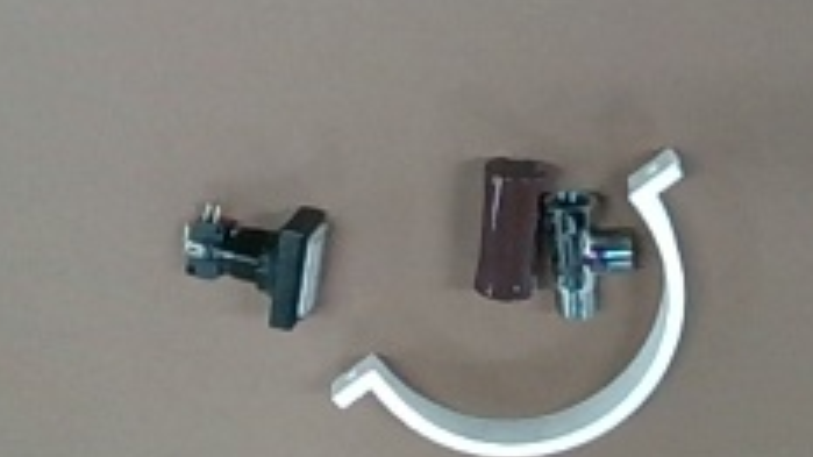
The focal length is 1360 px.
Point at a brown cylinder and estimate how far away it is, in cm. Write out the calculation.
Pixel: (518, 183)
Opposite edges: (508, 299), (522, 160)
Size in the image = √((522 − 508)² + (299 − 160)²) = 140 px
Actual size ≈ 6.5 cm
Distance from the camera = focal length × actual size / size in the image = 1360 × 6.5 / 140 = 63.1 cm
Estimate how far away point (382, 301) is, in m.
0.653
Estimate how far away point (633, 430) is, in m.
0.662
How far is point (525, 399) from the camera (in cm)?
66.1
